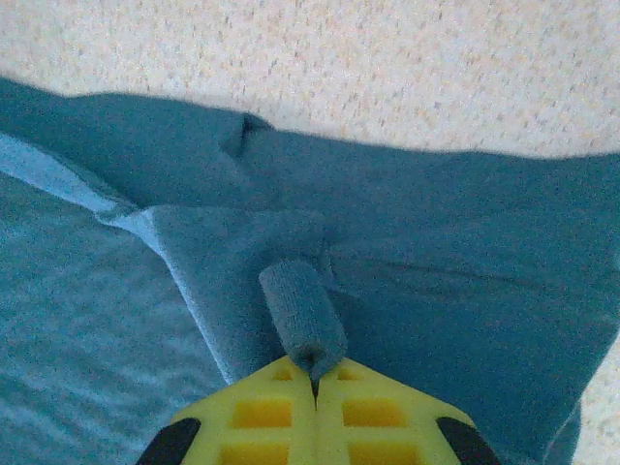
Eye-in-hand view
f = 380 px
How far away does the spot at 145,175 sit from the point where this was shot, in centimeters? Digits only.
27.6
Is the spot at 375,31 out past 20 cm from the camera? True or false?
True
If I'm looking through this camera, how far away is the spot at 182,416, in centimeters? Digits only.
6.3
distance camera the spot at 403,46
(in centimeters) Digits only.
26.6
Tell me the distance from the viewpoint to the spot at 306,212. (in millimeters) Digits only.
239
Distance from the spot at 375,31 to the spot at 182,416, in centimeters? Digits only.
28.4
